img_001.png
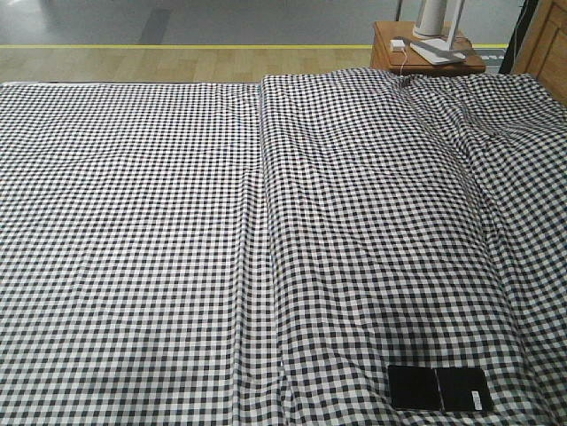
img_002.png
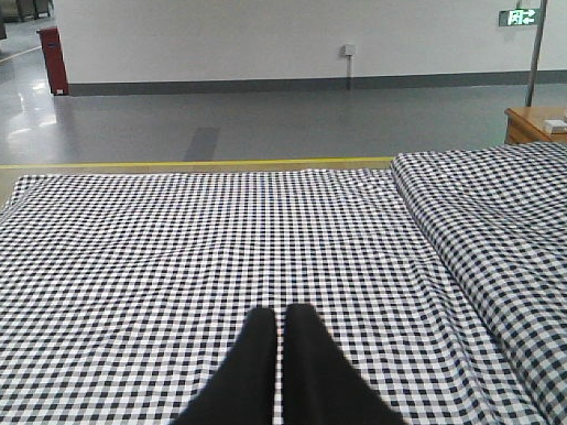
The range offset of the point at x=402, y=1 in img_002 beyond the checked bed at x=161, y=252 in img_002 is 304.4 centimeters.
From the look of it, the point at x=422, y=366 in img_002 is 77.9 centimeters from the camera.
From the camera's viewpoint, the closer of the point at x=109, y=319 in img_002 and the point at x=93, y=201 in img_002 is the point at x=109, y=319 in img_002.
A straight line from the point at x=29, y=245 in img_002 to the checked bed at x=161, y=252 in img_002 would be 28.2 centimeters long.
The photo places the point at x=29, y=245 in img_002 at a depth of 113.5 centimeters.
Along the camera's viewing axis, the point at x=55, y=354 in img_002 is 80.8 centimeters out.
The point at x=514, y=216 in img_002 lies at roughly 107.8 centimeters from the camera.
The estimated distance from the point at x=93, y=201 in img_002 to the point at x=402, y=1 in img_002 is 348.7 centimeters.
